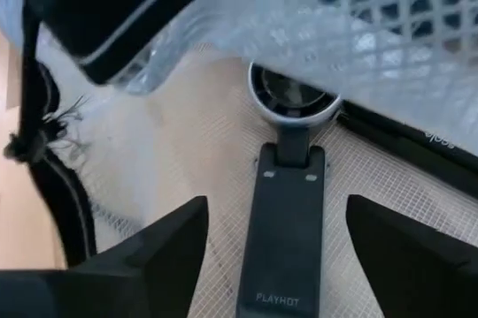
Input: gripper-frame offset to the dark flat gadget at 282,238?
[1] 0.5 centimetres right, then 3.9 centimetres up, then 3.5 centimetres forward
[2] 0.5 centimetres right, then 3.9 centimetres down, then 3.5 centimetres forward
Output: 2
